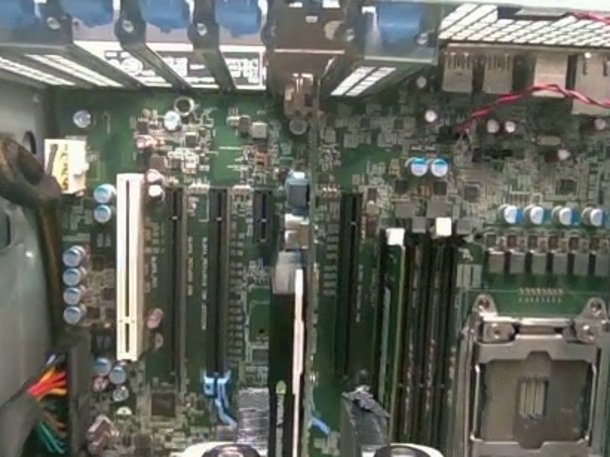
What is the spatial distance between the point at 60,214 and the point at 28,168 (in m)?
0.045

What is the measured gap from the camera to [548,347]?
0.942 feet

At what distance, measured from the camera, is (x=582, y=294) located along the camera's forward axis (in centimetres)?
29.0

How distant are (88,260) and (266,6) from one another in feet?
0.544

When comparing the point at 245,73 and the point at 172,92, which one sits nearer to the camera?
the point at 245,73

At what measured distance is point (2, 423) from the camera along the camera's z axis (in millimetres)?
216

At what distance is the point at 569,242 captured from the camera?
0.939ft

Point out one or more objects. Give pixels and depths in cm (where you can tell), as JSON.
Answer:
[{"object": "green motherboard", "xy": [517, 169], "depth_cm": 28.1}, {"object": "CPU socket", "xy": [532, 393], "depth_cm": 29.4}, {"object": "gpu", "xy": [290, 353]}]

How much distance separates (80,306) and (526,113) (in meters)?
0.229

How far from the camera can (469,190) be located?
0.281 metres

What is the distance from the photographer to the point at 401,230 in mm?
261

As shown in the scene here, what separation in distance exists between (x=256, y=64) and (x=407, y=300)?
0.141m

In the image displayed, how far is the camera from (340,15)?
158 mm

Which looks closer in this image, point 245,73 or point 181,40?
point 181,40

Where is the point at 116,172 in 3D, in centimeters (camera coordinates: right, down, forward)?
(-8.8, -2.6, 26.9)

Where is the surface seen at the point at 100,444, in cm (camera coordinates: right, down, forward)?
(-9.9, 10.4, 27.6)

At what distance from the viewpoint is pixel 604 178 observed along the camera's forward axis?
285mm

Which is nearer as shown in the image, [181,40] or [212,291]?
[181,40]
